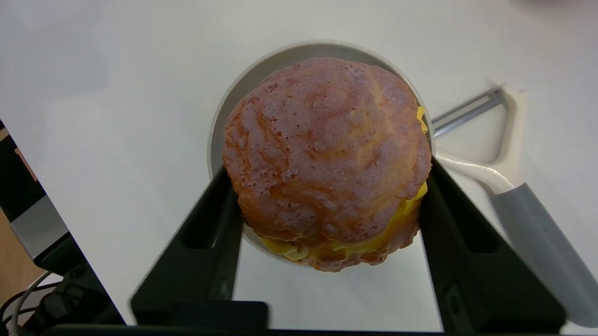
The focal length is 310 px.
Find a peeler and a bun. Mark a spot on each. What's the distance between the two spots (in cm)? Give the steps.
Peeler: at (509, 186), depth ≈ 19.2 cm
Bun: at (327, 159), depth ≈ 8.6 cm
Offset in the image plane ≈ 12.6 cm
Depth offset = 19.2 - 8.6 = 10.6 cm
Distance = √(offset in the image plane² + depth offset²) = √(12.6² + 10.6²) = 16.5 cm
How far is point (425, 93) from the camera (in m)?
0.217
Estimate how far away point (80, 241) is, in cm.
21.9
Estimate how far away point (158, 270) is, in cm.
7.8
